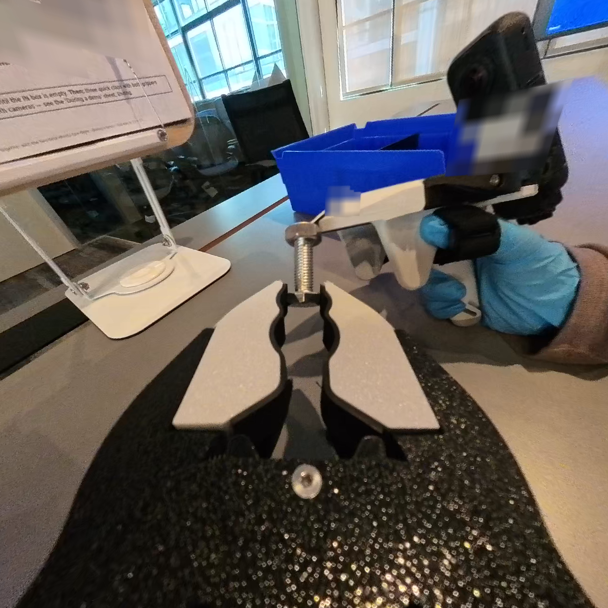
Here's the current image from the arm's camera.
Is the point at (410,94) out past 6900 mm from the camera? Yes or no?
No
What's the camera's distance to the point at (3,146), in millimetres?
226 mm
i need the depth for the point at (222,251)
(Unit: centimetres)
40.1 cm
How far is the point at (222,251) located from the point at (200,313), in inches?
5.9 in
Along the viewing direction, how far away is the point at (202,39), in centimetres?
429.6 cm
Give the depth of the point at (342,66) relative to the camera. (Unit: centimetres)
350.0 cm
